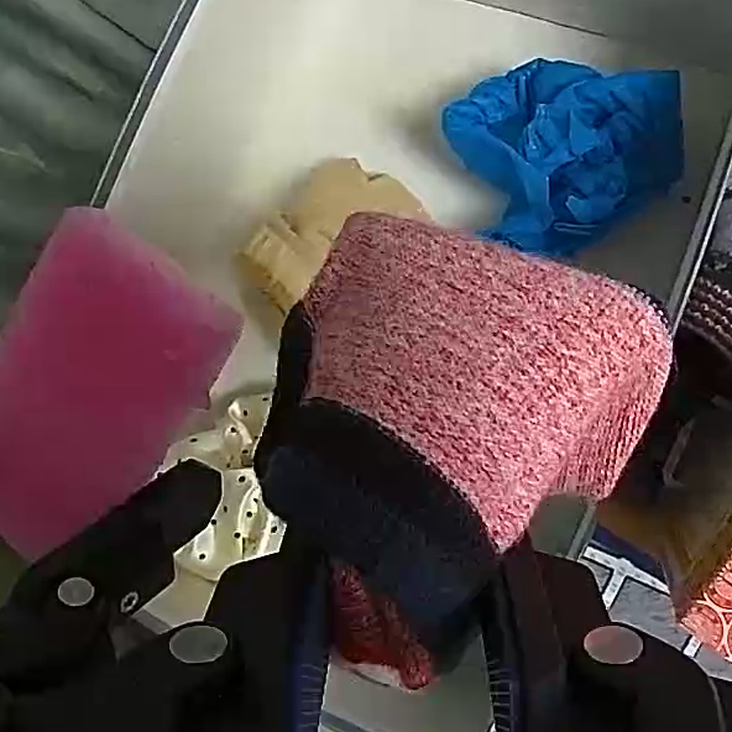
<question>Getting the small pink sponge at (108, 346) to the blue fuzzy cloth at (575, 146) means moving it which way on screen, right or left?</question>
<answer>right</answer>
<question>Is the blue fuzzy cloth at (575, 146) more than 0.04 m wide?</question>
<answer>Yes</answer>
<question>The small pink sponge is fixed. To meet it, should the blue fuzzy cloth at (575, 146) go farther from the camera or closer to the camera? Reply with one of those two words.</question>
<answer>closer</answer>
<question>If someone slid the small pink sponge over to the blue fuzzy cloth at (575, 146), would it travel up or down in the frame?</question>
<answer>up</answer>
